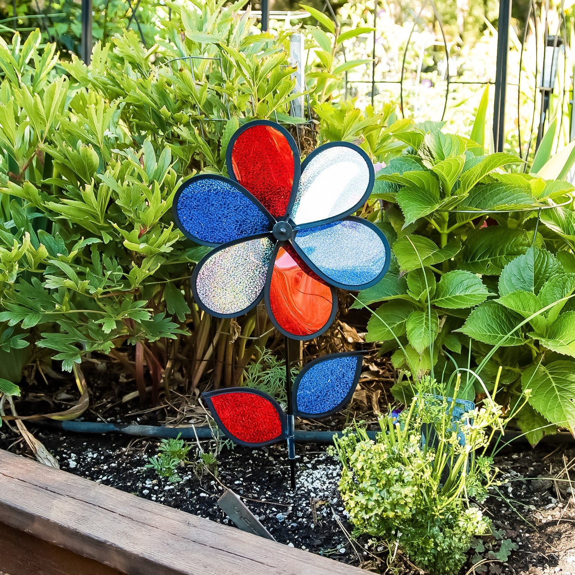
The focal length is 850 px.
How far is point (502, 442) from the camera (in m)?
1.34
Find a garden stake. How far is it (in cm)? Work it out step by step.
Location: (281, 267)
Endpoints: (281, 129), (293, 488)
Size in the image = sqrt((293 - 281)^2 + (488 - 129)^2) = 359 px
Real size: about 48.6 cm
Depth = focal length * real size / size in the image = 850 * 48.6 / 359 = 115.1 cm
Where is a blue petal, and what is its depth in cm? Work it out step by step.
Location: (345, 252)
Endpoints: (295, 240), (388, 262)
Size in the image = sqrt((388 - 295)^2 + (262 - 240)^2) = 96 px
Real size: about 12.9 cm
Depth = focal length * real size / size in the image = 850 * 12.9 / 96 = 114.2 cm
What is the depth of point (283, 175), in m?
1.15
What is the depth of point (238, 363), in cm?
144.7
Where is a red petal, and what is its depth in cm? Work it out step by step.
Location: (264, 166)
Endpoints: (252, 126), (280, 217)
Size in the image = sqrt((280 - 252)^2 + (217 - 126)^2) = 95 px
Real size: about 12.9 cm
Depth = focal length * real size / size in the image = 850 * 12.9 / 95 = 115.4 cm
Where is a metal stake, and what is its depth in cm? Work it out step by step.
Location: (290, 415)
Endpoints: (285, 336), (294, 488)
Size in the image = sqrt((294 - 285)^2 + (488 - 336)^2) = 152 px
Real size: about 21.6 cm
Depth = focal length * real size / size in the image = 850 * 21.6 / 152 = 120.8 cm
